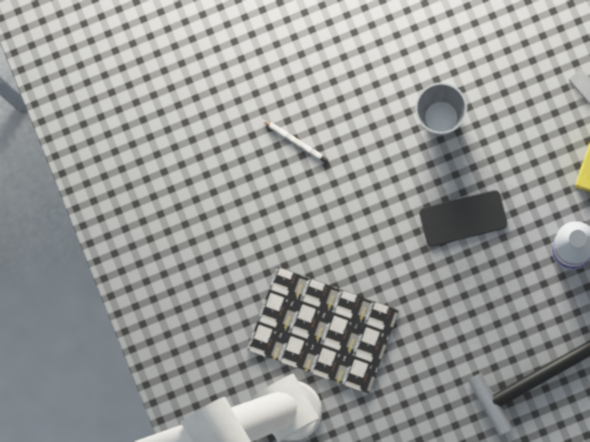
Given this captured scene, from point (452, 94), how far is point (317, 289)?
0.412m

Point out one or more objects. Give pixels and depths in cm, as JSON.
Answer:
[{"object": "bottle", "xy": [572, 246], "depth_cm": 378.1}, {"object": "phone", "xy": [463, 218], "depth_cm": 395.9}]

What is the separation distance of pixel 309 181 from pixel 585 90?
50.8 centimetres

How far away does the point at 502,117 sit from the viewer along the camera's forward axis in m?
3.983

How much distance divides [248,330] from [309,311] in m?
0.112

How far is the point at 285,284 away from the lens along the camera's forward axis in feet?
13.010

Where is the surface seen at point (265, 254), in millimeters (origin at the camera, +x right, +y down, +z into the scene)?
(-52, 59, 3983)

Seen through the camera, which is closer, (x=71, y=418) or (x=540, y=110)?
(x=540, y=110)

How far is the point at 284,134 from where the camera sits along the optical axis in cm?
399.6

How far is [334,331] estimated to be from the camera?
3.950 meters

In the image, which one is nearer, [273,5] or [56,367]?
[273,5]

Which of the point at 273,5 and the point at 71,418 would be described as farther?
the point at 71,418

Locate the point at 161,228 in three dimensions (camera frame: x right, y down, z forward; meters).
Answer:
(-0.234, 0.014, 4.000)

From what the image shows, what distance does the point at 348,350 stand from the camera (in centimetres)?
394.5

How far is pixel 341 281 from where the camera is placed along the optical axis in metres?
3.969

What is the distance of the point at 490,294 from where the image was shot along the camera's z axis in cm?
394.9

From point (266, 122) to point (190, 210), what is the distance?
0.206 m

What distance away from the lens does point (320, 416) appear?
3.913 metres
